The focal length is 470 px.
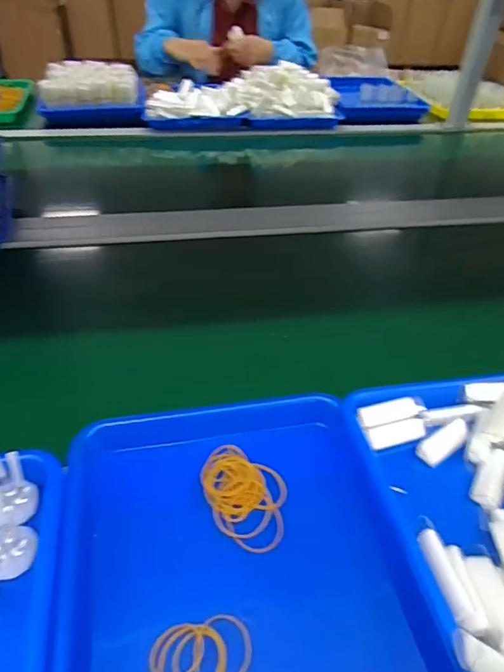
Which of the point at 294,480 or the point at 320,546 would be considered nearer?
the point at 320,546

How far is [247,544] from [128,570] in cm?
9.0

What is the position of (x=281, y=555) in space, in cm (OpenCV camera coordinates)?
(2.3, 16.8, 36.4)

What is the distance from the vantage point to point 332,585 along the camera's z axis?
0.347 metres

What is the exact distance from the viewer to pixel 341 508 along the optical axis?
1.242 feet

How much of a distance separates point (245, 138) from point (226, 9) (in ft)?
1.463

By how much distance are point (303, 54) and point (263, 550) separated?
58.36 inches

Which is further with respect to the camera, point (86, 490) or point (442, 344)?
point (442, 344)

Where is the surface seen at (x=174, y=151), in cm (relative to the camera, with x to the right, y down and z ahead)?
(-19.0, -45.4, 116.9)

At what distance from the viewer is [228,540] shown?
1.205 feet

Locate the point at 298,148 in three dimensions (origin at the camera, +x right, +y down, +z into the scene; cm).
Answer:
(12.3, -49.2, 125.1)

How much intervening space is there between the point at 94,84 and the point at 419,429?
1.060 meters

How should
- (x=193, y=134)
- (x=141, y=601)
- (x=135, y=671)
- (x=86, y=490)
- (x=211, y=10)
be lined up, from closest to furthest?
(x=135, y=671) → (x=141, y=601) → (x=86, y=490) → (x=193, y=134) → (x=211, y=10)

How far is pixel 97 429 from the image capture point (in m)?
0.410

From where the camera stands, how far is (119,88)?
111.8 cm

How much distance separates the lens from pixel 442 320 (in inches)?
69.81

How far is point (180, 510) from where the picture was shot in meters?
0.381

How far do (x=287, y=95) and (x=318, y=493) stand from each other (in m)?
1.034

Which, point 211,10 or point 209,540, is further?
point 211,10

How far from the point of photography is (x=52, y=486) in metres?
0.363

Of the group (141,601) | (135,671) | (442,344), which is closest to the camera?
(135,671)

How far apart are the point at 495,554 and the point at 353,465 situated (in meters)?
0.117

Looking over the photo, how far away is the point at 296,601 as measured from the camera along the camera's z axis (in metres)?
0.344
